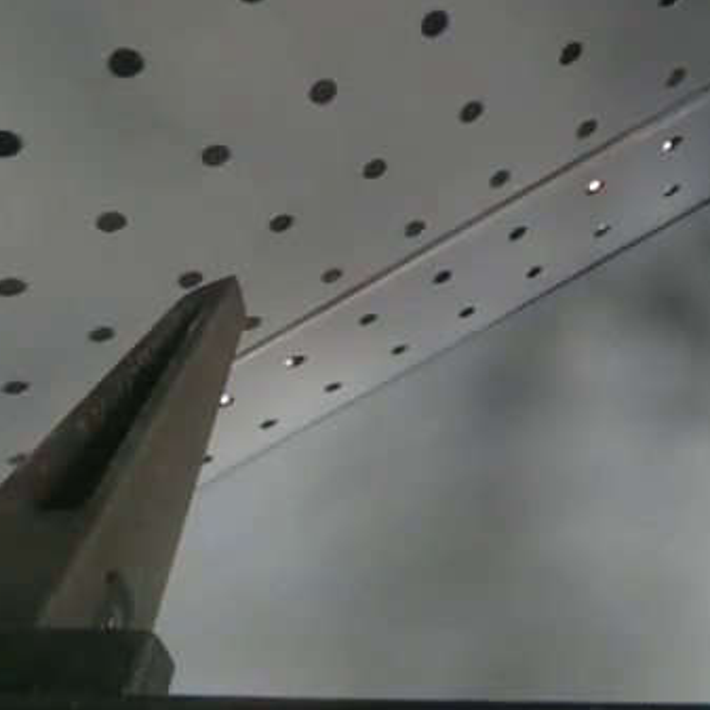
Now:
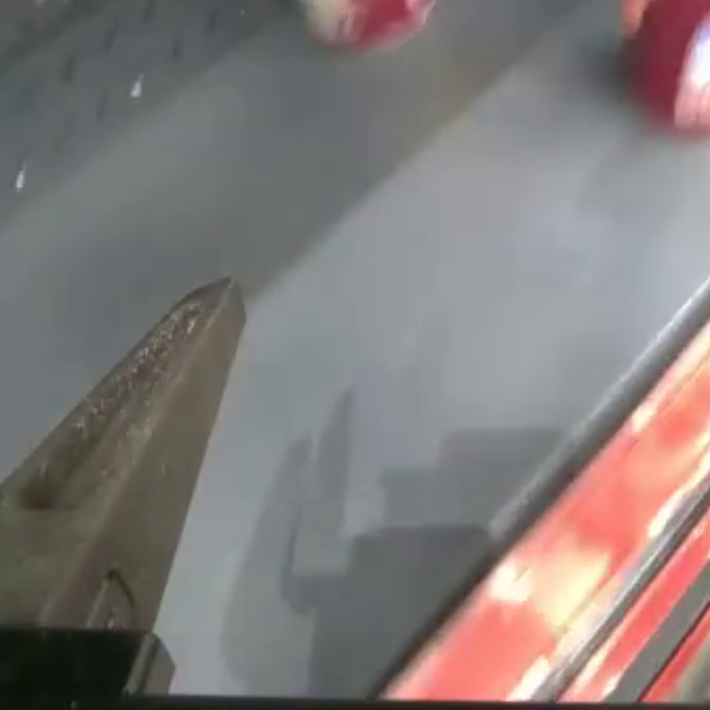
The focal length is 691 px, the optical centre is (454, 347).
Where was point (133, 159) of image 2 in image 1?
[473, 447]
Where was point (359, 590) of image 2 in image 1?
out of view
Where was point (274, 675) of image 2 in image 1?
out of view
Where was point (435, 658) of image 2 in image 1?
out of view
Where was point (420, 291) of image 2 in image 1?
out of view
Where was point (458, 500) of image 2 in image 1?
out of view
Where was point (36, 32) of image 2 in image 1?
[383, 269]
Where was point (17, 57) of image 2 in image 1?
[346, 301]
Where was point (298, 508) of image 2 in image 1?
out of view
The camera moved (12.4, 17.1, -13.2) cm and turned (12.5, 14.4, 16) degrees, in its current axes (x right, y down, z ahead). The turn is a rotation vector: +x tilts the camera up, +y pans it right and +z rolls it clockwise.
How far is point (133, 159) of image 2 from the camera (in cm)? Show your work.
Same point in image 1: (473, 447)
Lens distortion: small
With the camera's turn undone = (473, 447) rotated by (-12.5, -14.4, -16) degrees = (346, 626)
Parallax in y = 626 − 159 = 467 px
Pixels from centre = 626 − 347 = 279 px
Depth = (focal length × move down − pixels from centre × move ahead) ÷ parallax = (691 × 17.1 − 279 × (-13.2)) ÷ 467 = (11816.1 − (-3682.8)) ÷ 467 = 15498.9 ÷ 467 = 33.2 cm
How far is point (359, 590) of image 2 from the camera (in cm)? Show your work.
Same point in image 1: out of view, so can't triangulate
Depth by eye ≈ 20.5 cm
